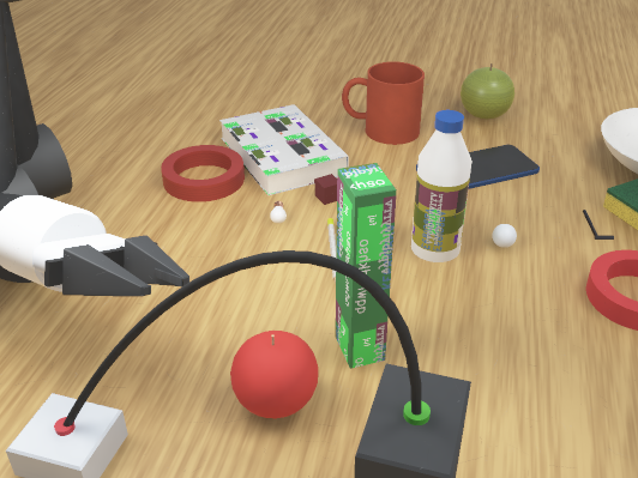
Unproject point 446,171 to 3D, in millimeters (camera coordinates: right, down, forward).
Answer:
(136, -71, 783)

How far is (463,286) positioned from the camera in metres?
0.819

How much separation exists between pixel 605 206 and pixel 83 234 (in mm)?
642

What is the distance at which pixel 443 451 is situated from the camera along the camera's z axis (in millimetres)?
464

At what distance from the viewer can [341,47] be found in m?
1.384

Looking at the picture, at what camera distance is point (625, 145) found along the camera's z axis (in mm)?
1059

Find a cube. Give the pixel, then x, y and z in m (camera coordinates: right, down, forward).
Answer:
[326,188], at (0.010, -0.064, 0.939)

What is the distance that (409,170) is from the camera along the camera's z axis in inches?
40.19

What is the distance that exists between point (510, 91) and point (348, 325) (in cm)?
57.2

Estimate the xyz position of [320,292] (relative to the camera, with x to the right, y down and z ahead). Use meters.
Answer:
(0.002, 0.059, 0.812)

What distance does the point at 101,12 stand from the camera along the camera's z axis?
1.527 meters

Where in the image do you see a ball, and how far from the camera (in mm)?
[504,235], 858 mm

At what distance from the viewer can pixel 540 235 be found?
897 millimetres

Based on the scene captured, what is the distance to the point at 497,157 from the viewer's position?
1034 mm

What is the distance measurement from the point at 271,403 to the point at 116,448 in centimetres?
13.7
